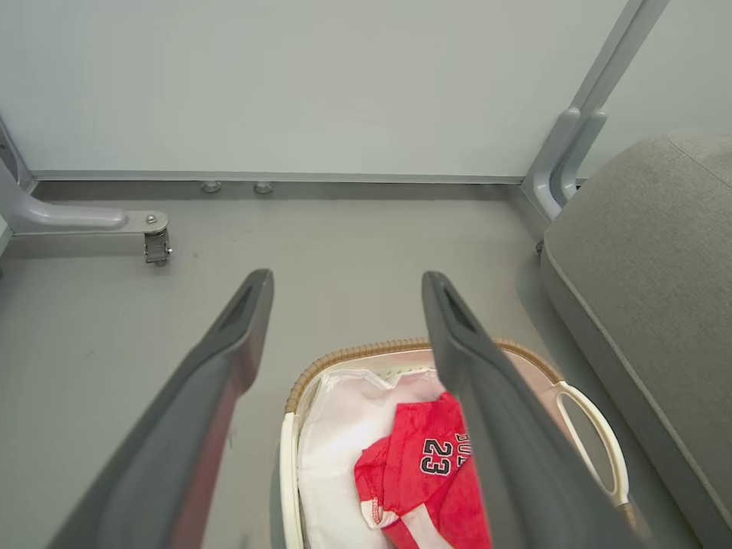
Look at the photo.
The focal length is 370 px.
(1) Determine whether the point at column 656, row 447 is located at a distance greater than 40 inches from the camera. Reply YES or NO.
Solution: NO
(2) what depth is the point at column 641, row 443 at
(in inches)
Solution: About 19.6 inches
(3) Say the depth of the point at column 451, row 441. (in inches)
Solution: About 16.4 inches
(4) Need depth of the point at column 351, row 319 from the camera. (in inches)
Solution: About 24.7 inches
